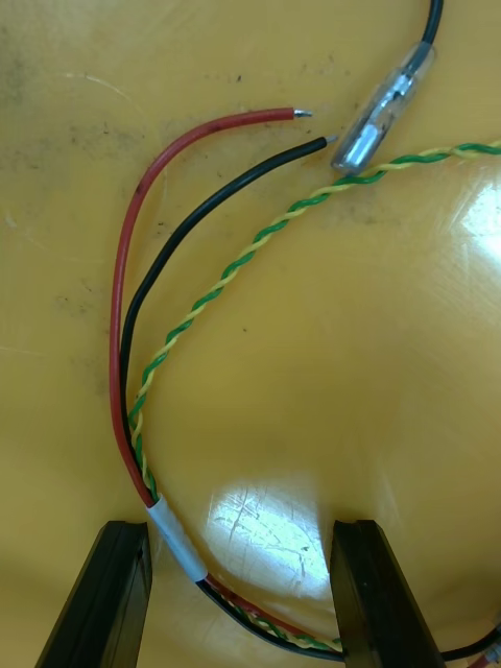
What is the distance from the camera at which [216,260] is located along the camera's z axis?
7.9 centimetres

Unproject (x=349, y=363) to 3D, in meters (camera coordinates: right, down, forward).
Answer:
(0.022, 0.006, 0.086)

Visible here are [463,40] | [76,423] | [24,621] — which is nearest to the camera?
[463,40]

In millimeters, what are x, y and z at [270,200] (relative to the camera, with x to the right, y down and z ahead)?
(5, -24, 76)

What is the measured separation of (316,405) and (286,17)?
0.071 meters

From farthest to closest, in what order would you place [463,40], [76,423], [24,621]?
[24,621] → [76,423] → [463,40]

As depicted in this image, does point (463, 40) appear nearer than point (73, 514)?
Yes

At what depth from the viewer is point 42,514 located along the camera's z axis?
9.9cm

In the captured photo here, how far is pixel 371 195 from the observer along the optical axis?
0.247 ft

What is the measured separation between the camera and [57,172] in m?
0.075

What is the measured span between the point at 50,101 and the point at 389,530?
0.116 m

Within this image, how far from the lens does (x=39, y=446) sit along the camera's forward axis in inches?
3.66

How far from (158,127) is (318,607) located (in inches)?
4.71

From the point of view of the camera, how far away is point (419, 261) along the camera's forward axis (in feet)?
0.259

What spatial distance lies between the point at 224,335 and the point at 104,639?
58 mm

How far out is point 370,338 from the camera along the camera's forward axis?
0.084 metres

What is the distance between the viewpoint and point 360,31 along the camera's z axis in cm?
6.7

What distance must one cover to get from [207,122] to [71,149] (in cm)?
2.5

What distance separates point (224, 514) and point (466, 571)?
0.064 metres

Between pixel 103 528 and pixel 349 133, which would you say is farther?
pixel 103 528

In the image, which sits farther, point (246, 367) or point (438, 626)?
point (438, 626)

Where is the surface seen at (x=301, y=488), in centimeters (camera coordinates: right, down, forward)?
(1.4, 3.6, 9.6)

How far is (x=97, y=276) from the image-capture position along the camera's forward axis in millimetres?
81
